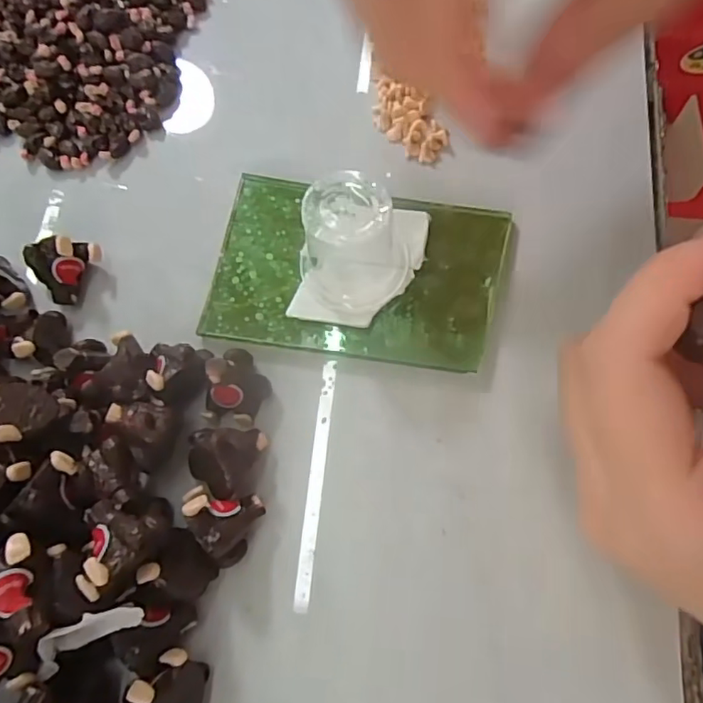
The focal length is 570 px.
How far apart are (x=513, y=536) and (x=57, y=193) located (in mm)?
217

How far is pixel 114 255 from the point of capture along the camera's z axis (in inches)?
8.69

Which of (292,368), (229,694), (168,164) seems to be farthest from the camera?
(168,164)

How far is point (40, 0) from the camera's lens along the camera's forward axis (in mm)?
250

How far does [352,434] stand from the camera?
19.5 cm

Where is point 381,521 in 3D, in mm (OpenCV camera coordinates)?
(10, 55, 185)

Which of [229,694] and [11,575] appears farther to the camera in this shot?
[229,694]

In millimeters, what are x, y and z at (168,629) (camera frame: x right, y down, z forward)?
(-54, 82, 166)

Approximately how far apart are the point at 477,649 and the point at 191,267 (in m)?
0.162

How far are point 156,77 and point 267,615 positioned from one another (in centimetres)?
21.4

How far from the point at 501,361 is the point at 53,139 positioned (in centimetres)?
20.1

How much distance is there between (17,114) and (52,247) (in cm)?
8.1

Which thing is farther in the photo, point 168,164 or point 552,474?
point 168,164

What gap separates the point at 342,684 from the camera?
173 mm

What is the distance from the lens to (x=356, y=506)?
18.7cm

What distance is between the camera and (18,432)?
0.542ft

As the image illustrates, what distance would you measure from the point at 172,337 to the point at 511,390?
0.398 feet

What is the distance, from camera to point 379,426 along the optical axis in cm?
19.5

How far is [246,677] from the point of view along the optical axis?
0.562ft

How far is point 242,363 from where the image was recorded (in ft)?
0.630

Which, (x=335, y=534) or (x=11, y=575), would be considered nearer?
(x=11, y=575)

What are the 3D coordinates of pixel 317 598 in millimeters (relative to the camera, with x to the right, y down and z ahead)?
(-11, 77, 178)

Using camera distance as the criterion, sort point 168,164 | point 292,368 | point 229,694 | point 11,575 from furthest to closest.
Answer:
point 168,164, point 292,368, point 229,694, point 11,575
